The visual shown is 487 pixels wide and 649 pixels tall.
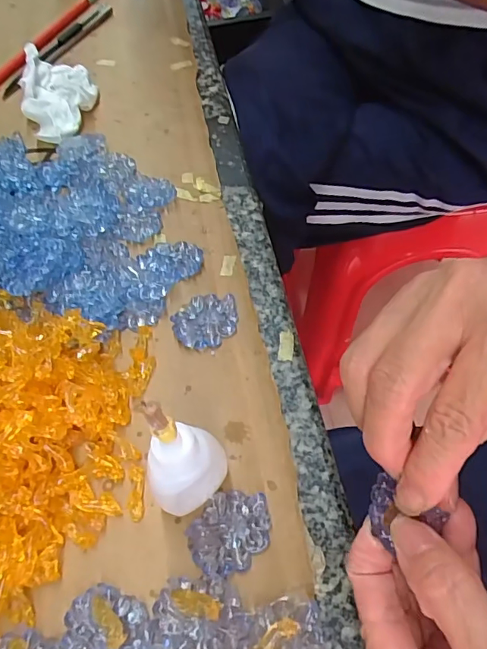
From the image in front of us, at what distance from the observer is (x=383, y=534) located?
0.183 m

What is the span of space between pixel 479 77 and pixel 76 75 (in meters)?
0.388

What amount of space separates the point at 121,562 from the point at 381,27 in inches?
20.96

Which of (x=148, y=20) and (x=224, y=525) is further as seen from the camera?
(x=148, y=20)

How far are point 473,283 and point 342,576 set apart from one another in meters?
0.138

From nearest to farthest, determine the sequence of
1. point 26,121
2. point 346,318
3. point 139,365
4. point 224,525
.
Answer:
point 224,525, point 139,365, point 26,121, point 346,318

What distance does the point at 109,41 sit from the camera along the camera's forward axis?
429mm

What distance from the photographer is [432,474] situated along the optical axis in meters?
0.170

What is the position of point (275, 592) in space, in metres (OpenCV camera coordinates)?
(0.014, 0.114, 0.207)

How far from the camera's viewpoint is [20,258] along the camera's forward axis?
28.3 cm

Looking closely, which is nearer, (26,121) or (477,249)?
(26,121)

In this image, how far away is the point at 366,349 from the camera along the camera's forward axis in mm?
178

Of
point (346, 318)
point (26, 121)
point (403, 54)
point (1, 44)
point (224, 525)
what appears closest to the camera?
point (224, 525)

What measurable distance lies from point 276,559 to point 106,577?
75mm

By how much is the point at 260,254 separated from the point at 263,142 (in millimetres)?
144

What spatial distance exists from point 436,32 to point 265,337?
0.404 m

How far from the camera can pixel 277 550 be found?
0.708 ft

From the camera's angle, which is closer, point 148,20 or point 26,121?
point 26,121

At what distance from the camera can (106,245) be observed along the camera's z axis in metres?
0.305

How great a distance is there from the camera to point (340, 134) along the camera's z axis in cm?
48.8

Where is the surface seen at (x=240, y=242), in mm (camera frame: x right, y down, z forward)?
(-2, -53, 314)

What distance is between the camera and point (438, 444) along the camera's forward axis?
16.6 centimetres

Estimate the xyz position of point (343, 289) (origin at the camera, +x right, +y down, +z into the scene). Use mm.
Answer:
(165, -58, 802)
